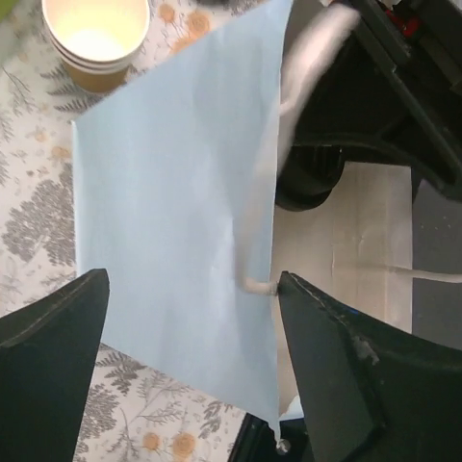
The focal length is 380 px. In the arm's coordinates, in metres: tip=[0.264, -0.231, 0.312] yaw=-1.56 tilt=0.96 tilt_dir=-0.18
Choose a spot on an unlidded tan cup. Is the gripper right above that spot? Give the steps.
Unlidded tan cup: pixel (98, 36)
Where the gripper would land: (129, 264)
Error right in the image ≈ -0.040 m
Error up in the image ≈ 0.192 m
Image right, in the arm's axes = (cos(yaw), sin(yaw)) = (cos(-1.56), sin(-1.56)) = (0.011, -1.000)
Image up, in the arm's axes = (-sin(yaw), cos(yaw)) = (1.000, 0.011)
Move = error right * image right + error up * image up = -0.040 * (0.011, -1.000) + 0.192 * (1.000, 0.011) = (0.192, 0.042) m
Goal = tip + move = (0.264, -0.231) + (0.192, 0.042) = (0.456, -0.189) m
Length of the move = sqrt(0.192^2 + 0.042^2) = 0.197 m
Lined up (within 0.02 m)? 0.197 >= 0.02, so no
